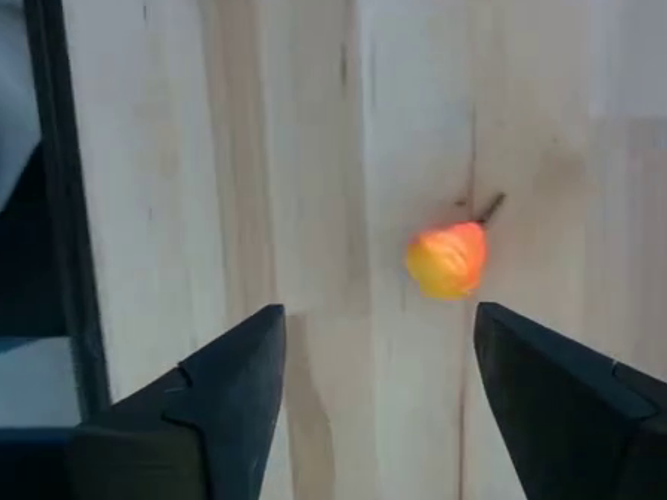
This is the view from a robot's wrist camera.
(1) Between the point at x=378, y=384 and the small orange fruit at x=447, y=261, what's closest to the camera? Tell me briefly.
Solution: The small orange fruit at x=447, y=261.
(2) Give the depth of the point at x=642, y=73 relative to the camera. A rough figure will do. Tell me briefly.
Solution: Close to 18 cm.
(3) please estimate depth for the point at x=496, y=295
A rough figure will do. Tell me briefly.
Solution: It's about 20 cm away.
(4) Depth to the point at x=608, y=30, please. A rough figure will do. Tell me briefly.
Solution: 18 cm, roughly.
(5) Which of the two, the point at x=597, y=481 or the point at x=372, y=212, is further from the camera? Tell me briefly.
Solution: The point at x=372, y=212 is farther.
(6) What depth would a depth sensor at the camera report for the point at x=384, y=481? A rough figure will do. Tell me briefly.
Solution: The depth is 23 cm.
